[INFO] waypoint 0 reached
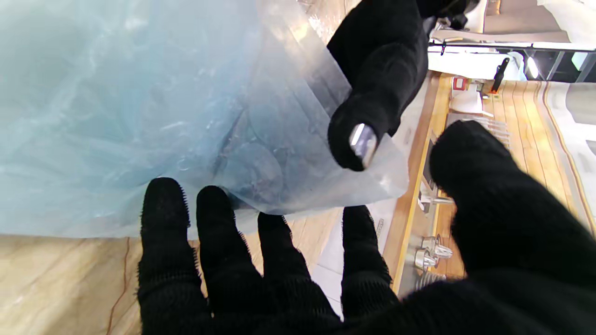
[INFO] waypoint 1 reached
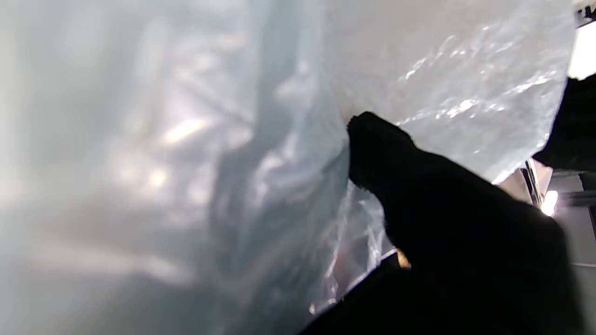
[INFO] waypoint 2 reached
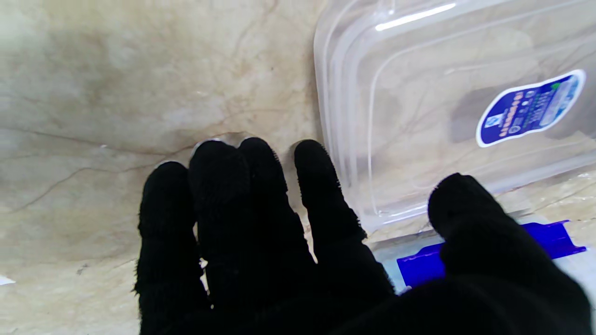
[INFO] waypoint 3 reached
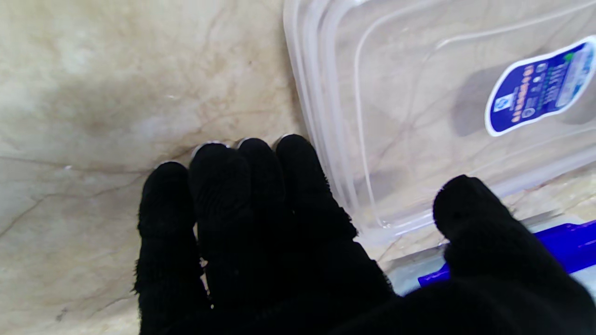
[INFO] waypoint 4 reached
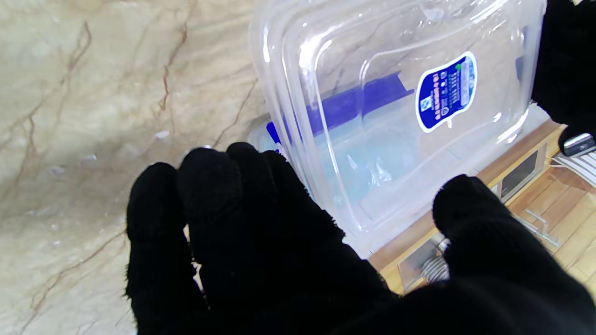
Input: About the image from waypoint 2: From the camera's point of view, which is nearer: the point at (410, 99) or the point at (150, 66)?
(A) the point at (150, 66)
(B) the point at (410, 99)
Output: (A)
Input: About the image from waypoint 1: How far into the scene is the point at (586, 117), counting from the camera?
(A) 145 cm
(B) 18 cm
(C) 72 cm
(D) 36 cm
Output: (B)
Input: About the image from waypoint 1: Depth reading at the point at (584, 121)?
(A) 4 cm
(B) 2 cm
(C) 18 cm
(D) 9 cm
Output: (C)
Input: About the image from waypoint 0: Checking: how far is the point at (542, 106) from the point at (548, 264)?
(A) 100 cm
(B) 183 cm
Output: (A)
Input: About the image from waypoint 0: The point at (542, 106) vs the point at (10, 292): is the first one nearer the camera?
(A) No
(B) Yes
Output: (A)
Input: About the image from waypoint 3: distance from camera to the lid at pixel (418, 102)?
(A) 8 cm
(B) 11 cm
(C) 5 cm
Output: (B)
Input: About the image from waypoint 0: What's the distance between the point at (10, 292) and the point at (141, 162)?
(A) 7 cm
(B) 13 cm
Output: (A)
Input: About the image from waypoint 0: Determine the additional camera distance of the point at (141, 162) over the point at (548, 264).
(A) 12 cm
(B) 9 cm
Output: (B)
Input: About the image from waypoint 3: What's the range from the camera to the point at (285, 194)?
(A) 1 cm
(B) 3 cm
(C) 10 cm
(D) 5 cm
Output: (C)
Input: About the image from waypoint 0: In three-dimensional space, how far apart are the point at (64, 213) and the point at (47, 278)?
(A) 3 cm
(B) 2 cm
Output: (A)
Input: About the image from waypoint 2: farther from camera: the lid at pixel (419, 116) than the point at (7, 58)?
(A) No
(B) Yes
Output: (B)
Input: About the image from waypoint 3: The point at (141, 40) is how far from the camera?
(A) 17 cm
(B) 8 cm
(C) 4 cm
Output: (B)
